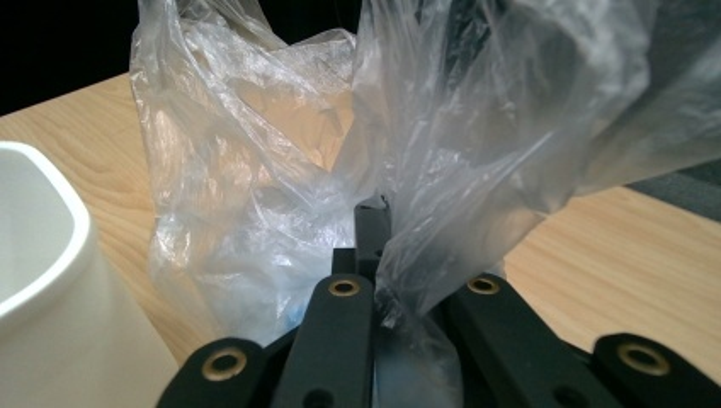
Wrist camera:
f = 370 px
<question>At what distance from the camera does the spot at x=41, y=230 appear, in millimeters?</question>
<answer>~205 mm</answer>
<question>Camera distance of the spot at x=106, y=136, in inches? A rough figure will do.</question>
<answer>~18 in</answer>
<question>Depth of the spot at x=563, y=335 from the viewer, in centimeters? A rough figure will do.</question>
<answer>~29 cm</answer>
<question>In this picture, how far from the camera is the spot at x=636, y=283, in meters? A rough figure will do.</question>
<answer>~0.32 m</answer>
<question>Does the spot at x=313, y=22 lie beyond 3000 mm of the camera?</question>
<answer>no</answer>
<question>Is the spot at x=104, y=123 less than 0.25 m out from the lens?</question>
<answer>no</answer>
